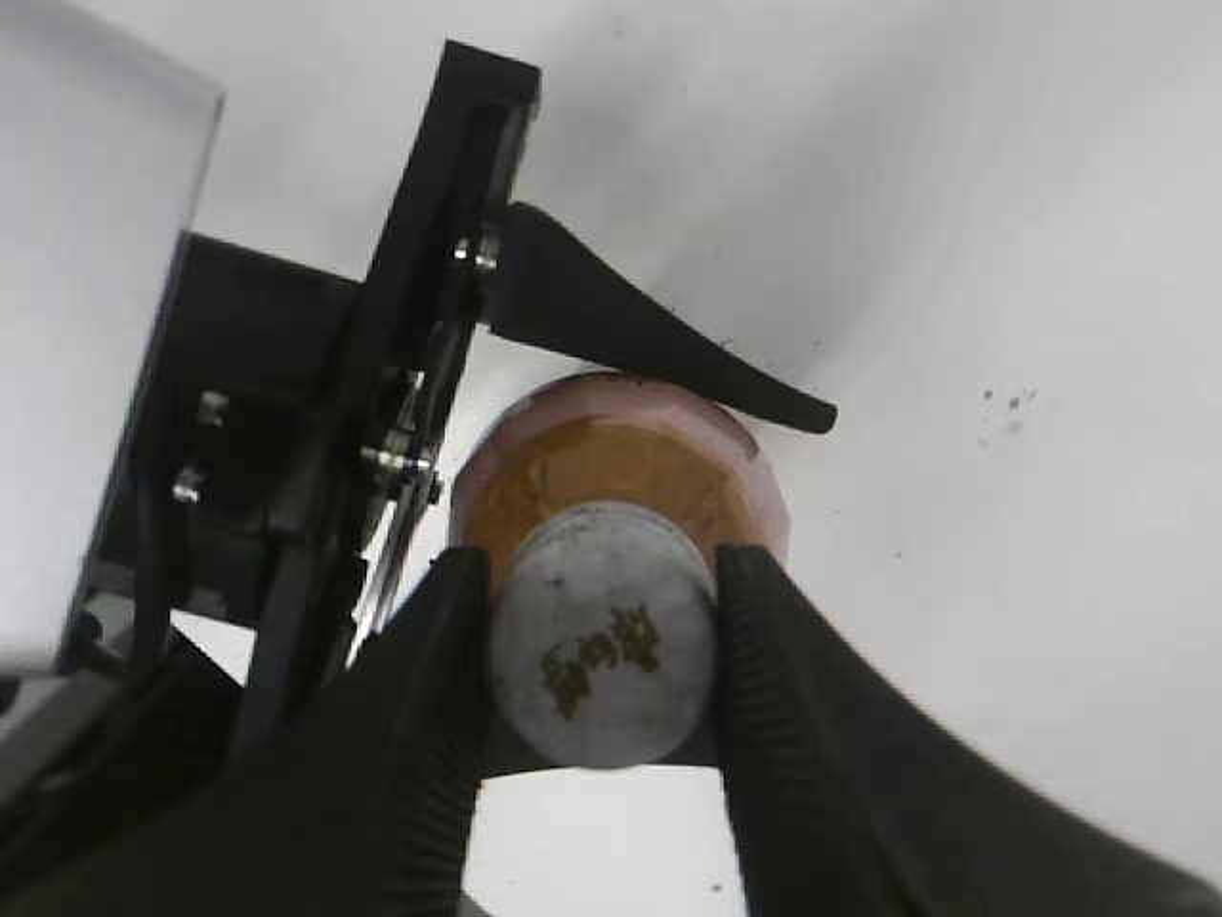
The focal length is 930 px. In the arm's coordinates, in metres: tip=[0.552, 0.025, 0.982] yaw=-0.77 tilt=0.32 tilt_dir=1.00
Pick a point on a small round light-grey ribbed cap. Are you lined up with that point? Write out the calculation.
Small round light-grey ribbed cap: at (602, 656)
Spot straight below the gripper: (606, 620)
Gap right in the picture ~ 0.000 m
Gap up in the picture ~ 0.000 m
Picture right, in the arm's axes = (cos(yaw), sin(yaw)) = (cos(-0.77), sin(-0.77)) = (0.718, -0.696)
Picture up, in the arm's axes = (-sin(yaw), cos(yaw)) = (0.696, 0.718)
Move = gap right * picture right + gap up * picture up = 0.000 * (0.718, -0.696) + 0.000 * (0.696, 0.718) = (0.000, 0.000) m
Target = tip + move = (0.552, 0.025) + (0.000, 0.000) = (0.552, 0.025) m
Distance to move = sqrt(0.000**2 + 0.000**2) = 0.000 m
Lined up (within 0.02 m)? 0.000 < 0.02, so yes
